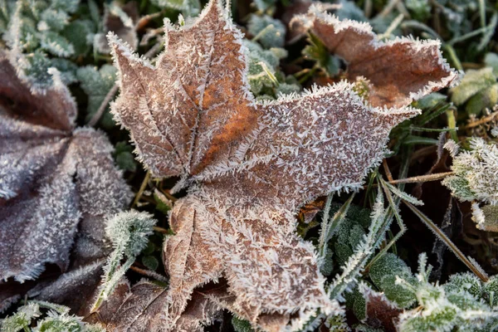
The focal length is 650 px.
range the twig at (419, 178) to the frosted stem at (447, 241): 2 cm
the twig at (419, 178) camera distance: 21 cm
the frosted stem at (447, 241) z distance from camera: 21 cm
